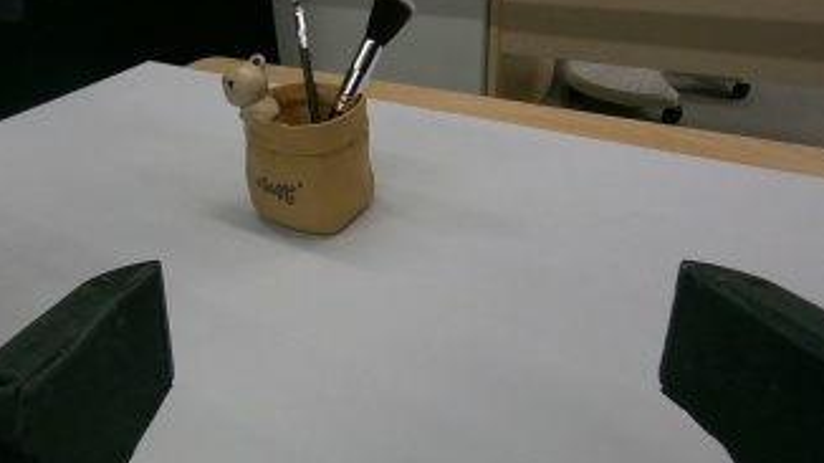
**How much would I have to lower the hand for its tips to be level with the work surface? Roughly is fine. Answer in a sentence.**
The tips are 5 inches up.

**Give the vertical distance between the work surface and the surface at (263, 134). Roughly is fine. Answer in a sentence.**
It's 3 inches up.

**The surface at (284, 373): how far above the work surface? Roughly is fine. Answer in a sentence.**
It's 0 inches up.

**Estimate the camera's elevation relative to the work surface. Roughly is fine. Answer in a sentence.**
The camera is at 8 inches.

